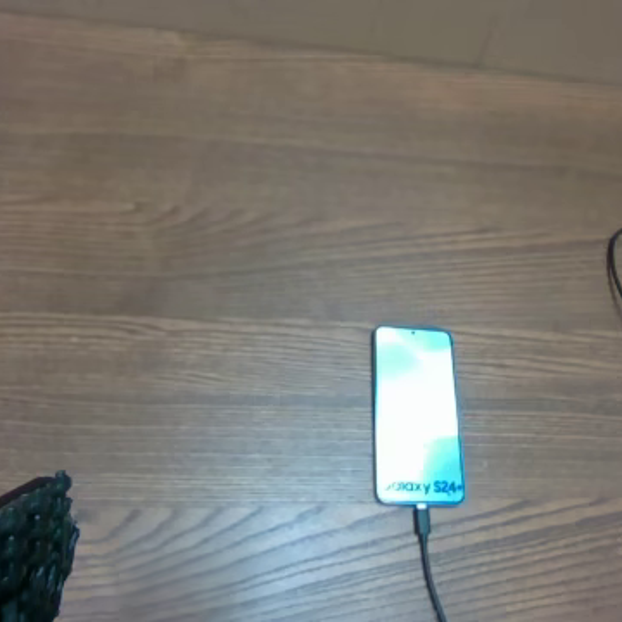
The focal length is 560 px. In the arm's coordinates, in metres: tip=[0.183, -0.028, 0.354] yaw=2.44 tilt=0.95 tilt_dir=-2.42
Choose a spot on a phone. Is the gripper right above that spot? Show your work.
Phone: pixel (418, 446)
Where the gripper would land: (238, 579)
Offset right in the image ≈ 0.142 m
Offset up in the image ≈ 0.106 m
Image right, in the arm's axes = (cos(yaw), sin(yaw)) = (cos(2.44), sin(2.44)) = (-0.764, 0.645)
Image up, in the arm's axes = (-sin(yaw), cos(yaw)) = (-0.645, -0.764)
Move = offset right × image right + offset up × image up = 0.142 × (-0.764, 0.645) + 0.106 × (-0.645, -0.764) = (-0.177, 0.011) m
Target = tip + move = (0.183, -0.028) + (-0.177, 0.011) = (0.006, -0.017) m
Distance to move = √((-0.177)² + 0.011²) = 0.177 m
Lined up (within 0.02 m)? 0.177 ≥ 0.02, so no
